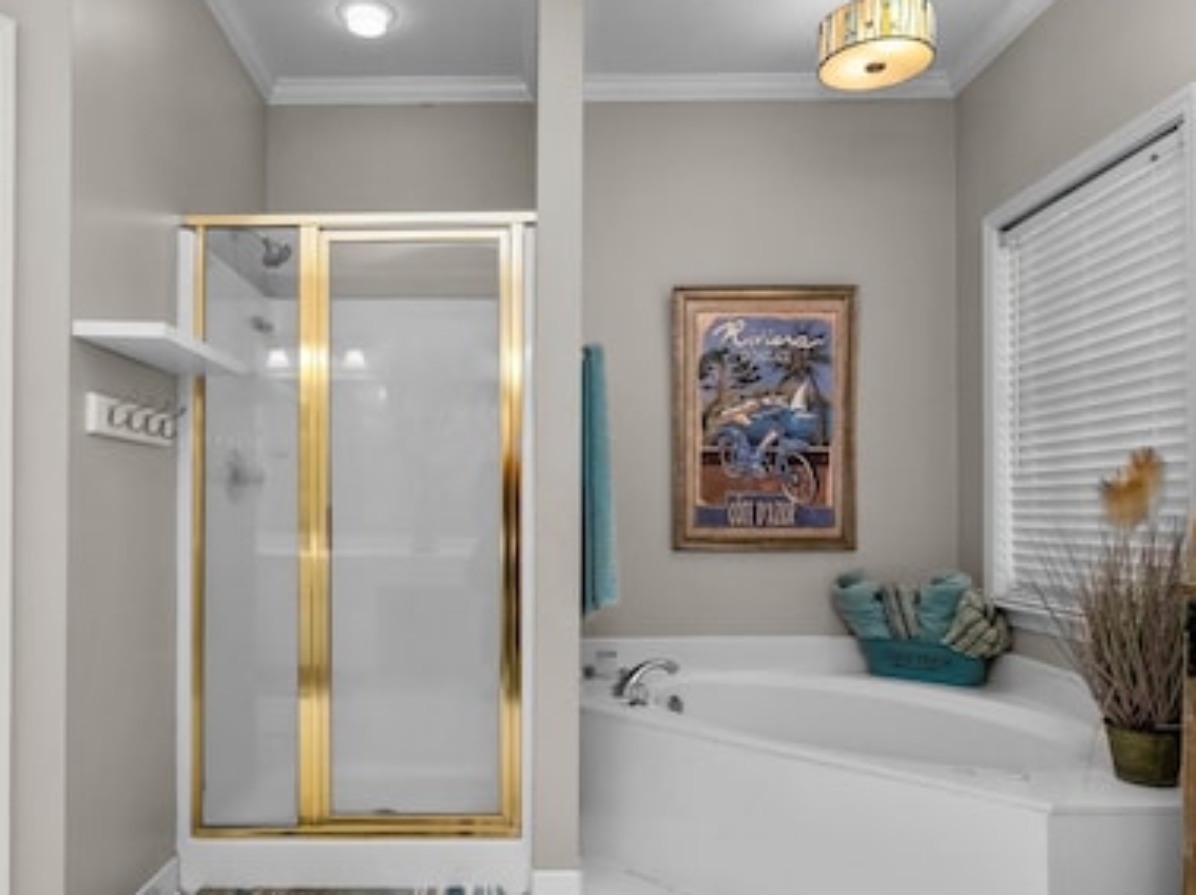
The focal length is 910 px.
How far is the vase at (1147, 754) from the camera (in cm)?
193.5
